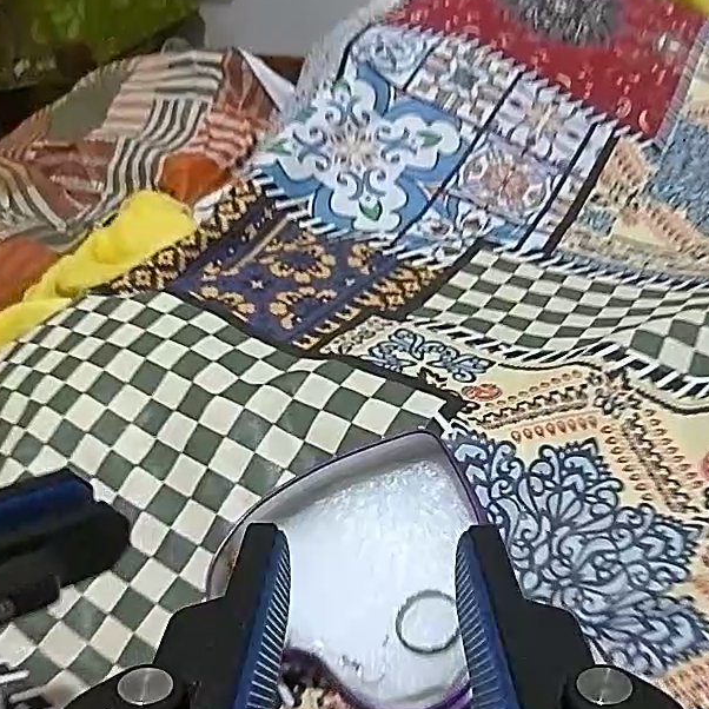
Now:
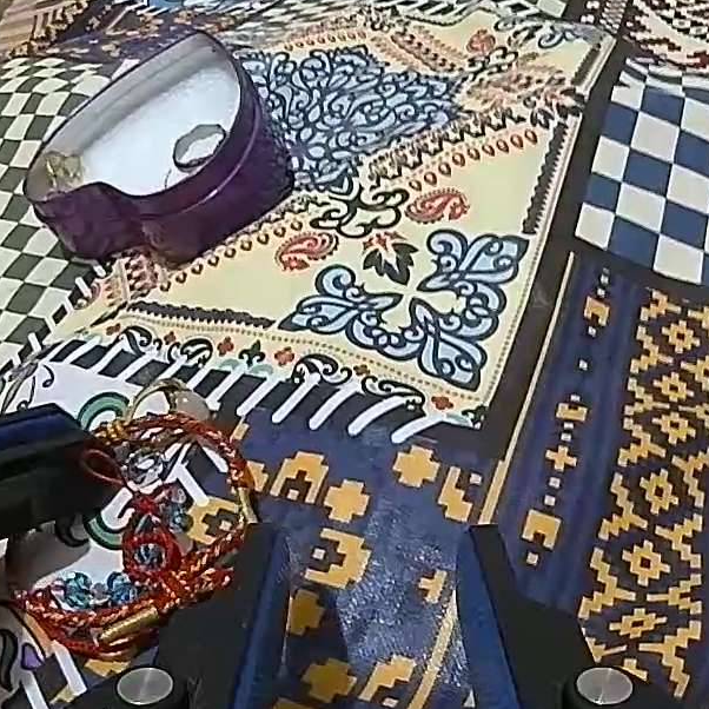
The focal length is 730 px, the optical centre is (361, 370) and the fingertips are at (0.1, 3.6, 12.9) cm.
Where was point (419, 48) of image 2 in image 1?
[652, 455]
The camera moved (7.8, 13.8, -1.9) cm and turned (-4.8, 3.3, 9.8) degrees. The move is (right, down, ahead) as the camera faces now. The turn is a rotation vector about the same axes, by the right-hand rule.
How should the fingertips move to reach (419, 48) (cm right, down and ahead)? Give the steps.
In image 1: (652, 455)
Lens distortion: too large to triangulate
Depth by eye ≈ 30.8 cm
Right of the camera ≈ 2.7 cm
Down from the camera ≈ -14.6 cm
Offset = (right, down, depth) - fingertips = (2.7, -14.6, 30.8) - (0.1, 3.6, 12.9) = (2.6, -18.2, 17.9) cm
Between the fingers? no
